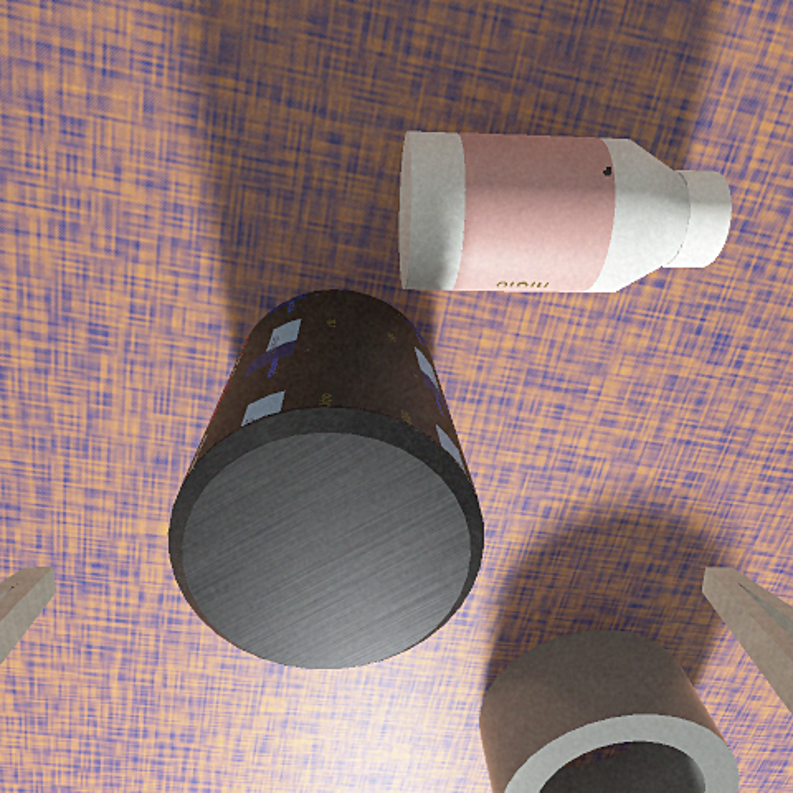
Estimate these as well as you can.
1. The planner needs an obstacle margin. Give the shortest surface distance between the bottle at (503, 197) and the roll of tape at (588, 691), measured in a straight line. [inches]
7
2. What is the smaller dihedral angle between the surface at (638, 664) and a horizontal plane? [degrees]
90
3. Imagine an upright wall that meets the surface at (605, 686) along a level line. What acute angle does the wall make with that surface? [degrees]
0
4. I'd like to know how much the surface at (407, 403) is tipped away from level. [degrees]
90
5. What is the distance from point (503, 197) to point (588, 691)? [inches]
8
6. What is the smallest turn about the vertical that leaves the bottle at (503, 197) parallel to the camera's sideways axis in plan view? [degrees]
2
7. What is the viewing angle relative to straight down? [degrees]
24
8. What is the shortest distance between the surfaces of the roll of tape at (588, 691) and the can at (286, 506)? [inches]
5
